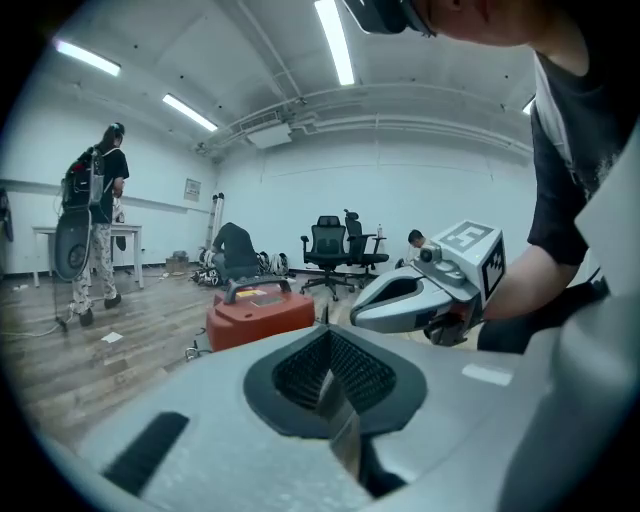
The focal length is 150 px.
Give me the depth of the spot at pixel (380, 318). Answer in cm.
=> 13.7
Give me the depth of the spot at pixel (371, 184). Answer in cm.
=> 262.5
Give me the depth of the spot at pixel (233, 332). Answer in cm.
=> 19.9
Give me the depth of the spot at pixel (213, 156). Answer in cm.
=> 333.4
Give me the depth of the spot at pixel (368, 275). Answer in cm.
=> 238.6
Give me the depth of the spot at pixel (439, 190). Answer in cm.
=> 229.0
